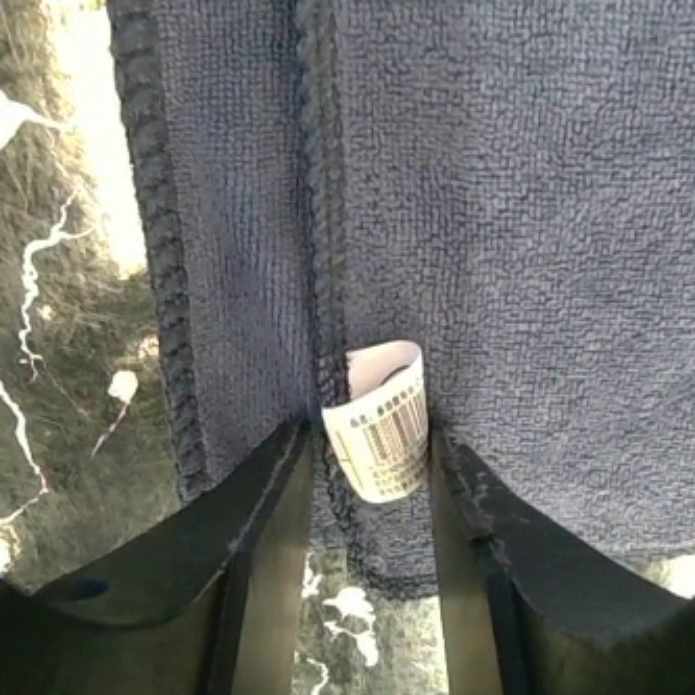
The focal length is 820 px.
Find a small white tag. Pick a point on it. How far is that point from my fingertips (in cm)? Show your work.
Where the fingertips would meet: pixel (368, 451), depth ≈ 14.9 cm
Small white tag: pixel (378, 430), depth ≈ 13.8 cm
Forward = object depth − fingertip depth = 13.8 − 14.9 = -1.1 cm
Right of the fingertips ≈ 0.2 cm
Down from the fingertips ≈ -0.5 cm
Straight-line distance = √(forward² + right² + down²) = √((-1.1)² + 0.2² + (-0.5)²) = 1.2 cm
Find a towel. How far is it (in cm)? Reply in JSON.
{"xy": [656, 128], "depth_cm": 11.9}
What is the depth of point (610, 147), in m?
0.12
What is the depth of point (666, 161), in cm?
12.2
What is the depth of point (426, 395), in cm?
14.1
